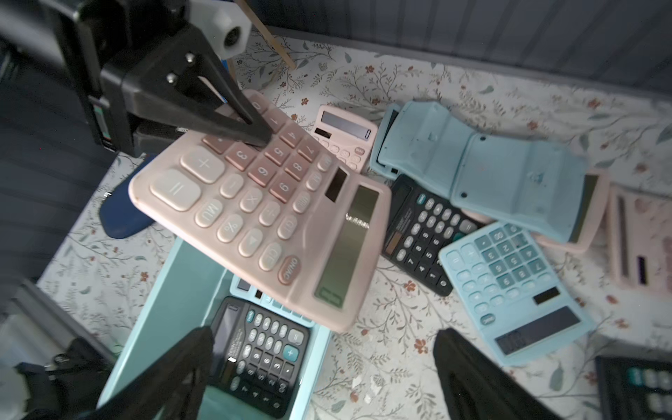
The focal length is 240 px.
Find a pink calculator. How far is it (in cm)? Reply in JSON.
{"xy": [276, 210], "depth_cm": 15.8}
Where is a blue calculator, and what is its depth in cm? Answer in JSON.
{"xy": [528, 318], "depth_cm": 29.9}
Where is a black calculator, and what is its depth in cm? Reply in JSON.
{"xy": [260, 346], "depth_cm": 35.4}
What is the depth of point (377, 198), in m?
0.192
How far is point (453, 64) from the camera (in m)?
0.454
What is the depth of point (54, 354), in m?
0.453
